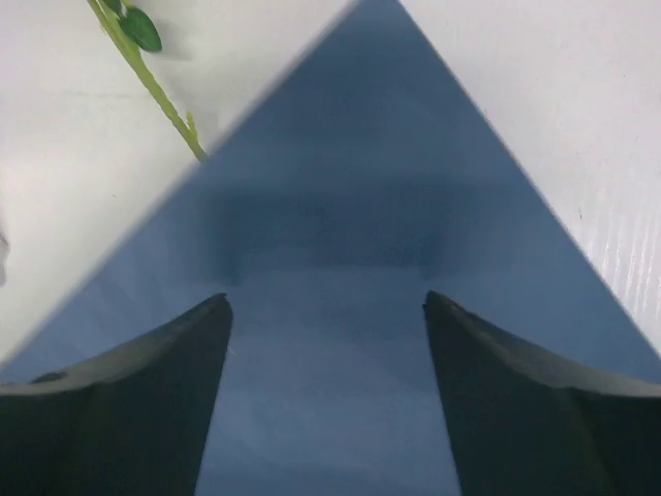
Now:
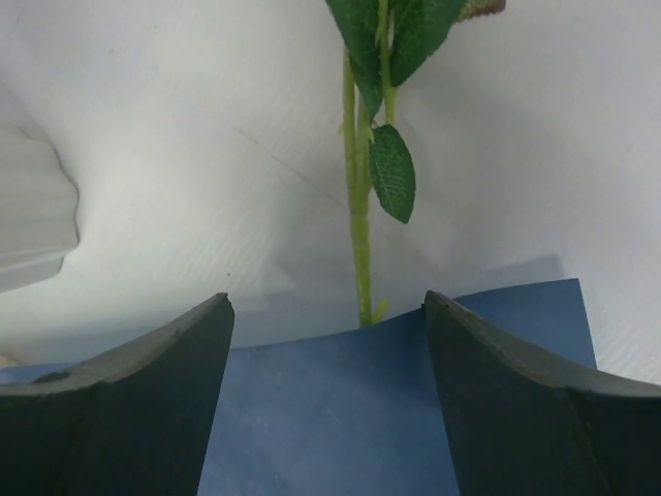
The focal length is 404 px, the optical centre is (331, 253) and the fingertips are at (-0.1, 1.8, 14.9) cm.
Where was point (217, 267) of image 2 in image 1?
[104, 196]
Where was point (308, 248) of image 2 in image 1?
[151, 139]
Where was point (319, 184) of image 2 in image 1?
[136, 93]
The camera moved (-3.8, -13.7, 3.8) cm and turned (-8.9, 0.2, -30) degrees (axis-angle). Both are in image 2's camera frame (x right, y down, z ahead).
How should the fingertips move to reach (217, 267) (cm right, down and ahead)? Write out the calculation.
Match in image 1: (104, 196)
Lens distortion: small
With the camera's turn undone = (104, 196) rotated by (8.9, -0.2, 30) degrees = (168, 18)
Disparity in y = 18 − 267 = -249 px
Pixels from centre = 18 − 253 = -235 px
Depth = (focal length × move down − pixels from centre × move ahead) ÷ disparity = (404 × (-13.7) − (-235) × 3.8) ÷ (-249) = (-5534.8 − (-893)) ÷ (-249) = -4641.8 ÷ (-249) = 18.6 cm
Right of the camera = (x − centre x) × depth ÷ focal length = (217 − 331) × 18.6 ÷ 404 = -5.2 cm
Down from the camera = (y − centre y) × depth ÷ focal length = (267 − 253) × 18.6 ÷ 404 = 0.6 cm
From the fingertips = (right, down, depth) − fingertips = (-5.2, 0.6, 18.6) − (-0.1, 1.8, 14.9) = (-5.1, -1.2, 3.7) cm
Would closing now pinch that exact spot? no
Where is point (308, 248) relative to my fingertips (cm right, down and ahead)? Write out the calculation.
Match in image 1: (151, 139)
Lens distortion: small
With the camera's turn undone = (151, 139) rotated by (8.9, -0.2, 30) degrees = (240, -13)
Disparity in y = -13 − 248 = -261 px
Pixels from centre = -13 − 253 = -266 px
Depth = (focal length × move down − pixels from centre × move ahead) ÷ disparity = (404 × (-13.7) − (-266) × 3.8) ÷ (-261) = (-5534.8 − (-1010.8)) ÷ (-261) = -4524 ÷ (-261) = 17.3 cm
Right of the camera = (x − centre x) × depth ÷ focal length = (308 − 331) × 17.3 ÷ 404 = -1.0 cm
Down from the camera = (y − centre y) × depth ÷ focal length = (248 − 253) × 17.3 ÷ 404 = -0.2 cm
From the fingertips = (right, down, depth) − fingertips = (-1.0, -0.2, 17.3) − (-0.1, 1.8, 14.9) = (-0.9, -2.0, 2.4) cm
Would closing now pinch that exact spot? no
